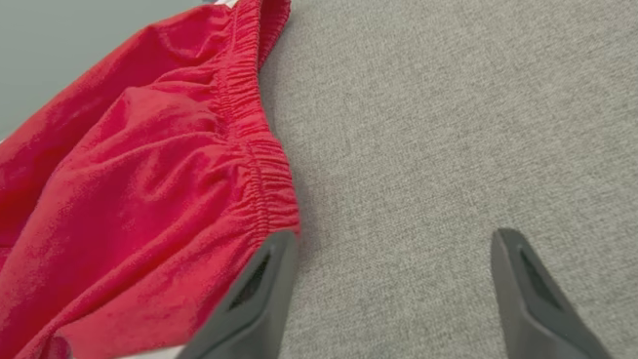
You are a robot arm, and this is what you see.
Find the garment and give the pixel.
=> (84, 231)
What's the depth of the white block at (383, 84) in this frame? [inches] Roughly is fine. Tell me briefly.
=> There isn't a white block in this view.
Does the point at (179, 157) lie farther from the camera than the point at (71, 118)? Write 1 for yes and 0 for no.
=> 0
